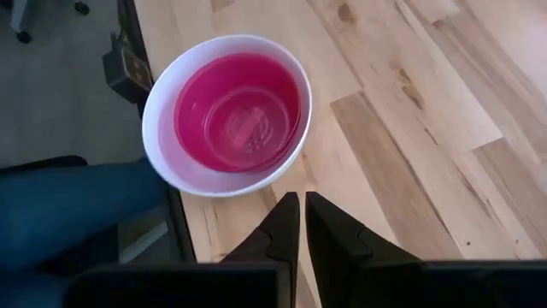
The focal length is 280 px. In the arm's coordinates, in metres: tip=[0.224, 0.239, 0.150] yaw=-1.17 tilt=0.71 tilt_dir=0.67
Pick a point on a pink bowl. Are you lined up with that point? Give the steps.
Pink bowl: pixel (240, 112)
Going straight down, the gripper lands at: (330, 230)
Error right in the picture ≈ -0.088 m
Error up in the picture ≈ 0.124 m
Picture right, in the arm's axes = (cos(yaw), sin(yaw)) = (cos(-1.17), sin(-1.17)) = (0.390, -0.921)
Picture up, in the arm's axes = (-sin(yaw), cos(yaw)) = (0.921, 0.390)
Move = error right · picture right + error up · picture up = -0.088 · (0.390, -0.921) + 0.124 · (0.921, 0.390) = (0.080, 0.129) m
Goal = tip + move = (0.224, 0.239) + (0.080, 0.129) = (0.304, 0.368) m
Length of the move = √(0.080² + 0.129²) = 0.152 m
Lined up (within 0.02 m)? 0.152 ≥ 0.02, so no
